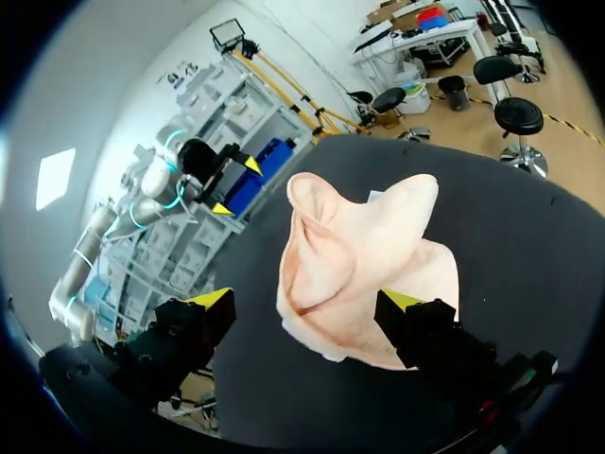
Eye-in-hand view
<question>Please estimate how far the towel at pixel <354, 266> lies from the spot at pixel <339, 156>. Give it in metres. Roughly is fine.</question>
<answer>about 0.38 metres</answer>
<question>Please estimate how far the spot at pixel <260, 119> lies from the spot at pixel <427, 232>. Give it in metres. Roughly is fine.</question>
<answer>about 1.76 metres</answer>
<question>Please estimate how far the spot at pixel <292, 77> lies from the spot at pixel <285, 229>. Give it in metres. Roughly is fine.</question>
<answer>about 2.20 metres</answer>
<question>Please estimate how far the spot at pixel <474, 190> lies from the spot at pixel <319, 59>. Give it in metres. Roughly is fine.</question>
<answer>about 2.56 metres</answer>
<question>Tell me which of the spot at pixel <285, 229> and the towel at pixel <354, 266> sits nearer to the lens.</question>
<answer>the towel at pixel <354, 266></answer>
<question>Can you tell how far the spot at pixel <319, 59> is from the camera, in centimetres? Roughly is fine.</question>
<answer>about 182 centimetres</answer>
